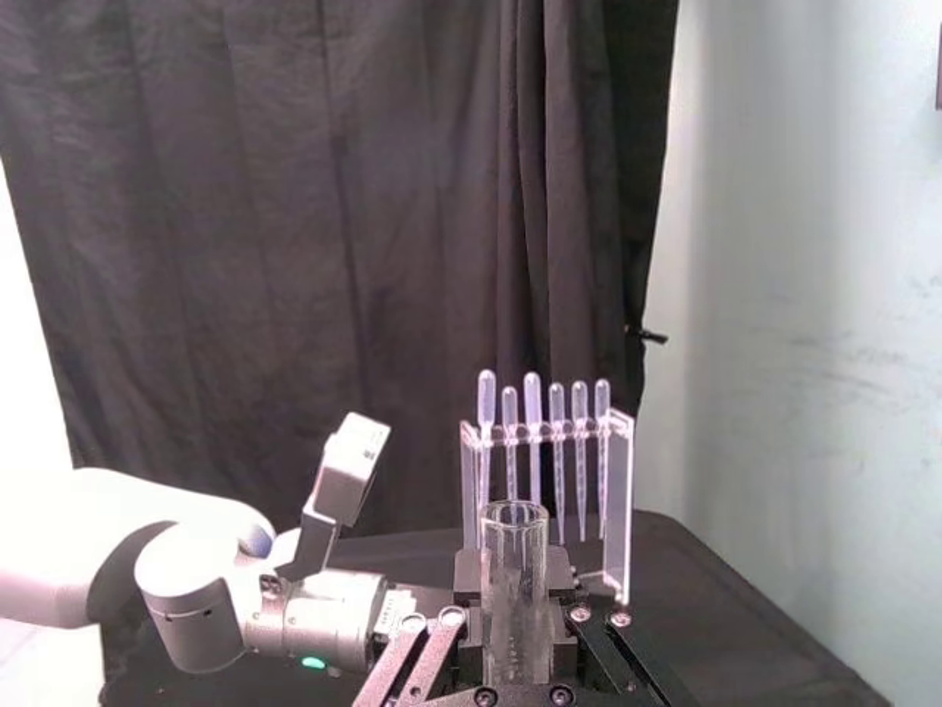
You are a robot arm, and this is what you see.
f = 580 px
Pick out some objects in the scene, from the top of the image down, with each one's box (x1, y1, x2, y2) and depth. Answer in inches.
- black curtain: [0, 0, 676, 533], 46.0 in
- plastic pipette: [477, 370, 496, 516], 20.7 in
- plastic pipette: [524, 373, 543, 505], 21.2 in
- plastic pipette: [502, 386, 518, 501], 20.9 in

